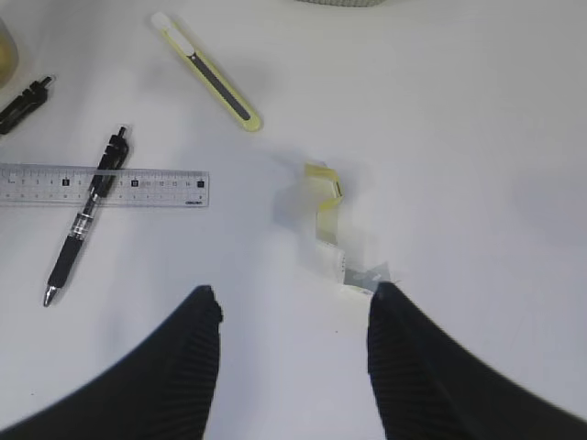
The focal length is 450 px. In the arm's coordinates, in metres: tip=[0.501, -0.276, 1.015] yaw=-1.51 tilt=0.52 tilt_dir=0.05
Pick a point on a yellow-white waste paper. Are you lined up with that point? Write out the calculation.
Yellow-white waste paper: at (335, 229)
Going straight down, the gripper lands at: (284, 262)
Offset right in the picture ≈ 0.040 m
Offset up in the picture ≈ 0.025 m
Picture right, in the arm's axes = (cos(yaw), sin(yaw)) = (cos(-1.51), sin(-1.51)) = (0.061, -0.998)
Picture up, in the arm's axes = (-sin(yaw), cos(yaw)) = (0.998, 0.061)
Move = offset right · picture right + offset up · picture up = 0.040 · (0.061, -0.998) + 0.025 · (0.998, 0.061) = (0.027, -0.038) m
New position = tip + move = (0.501, -0.276) + (0.027, -0.038) = (0.528, -0.314) m
Distance to move = √(0.027² + (-0.038)²) = 0.047 m
Lined up (within 0.02 m)? 0.047 ≥ 0.02, so no
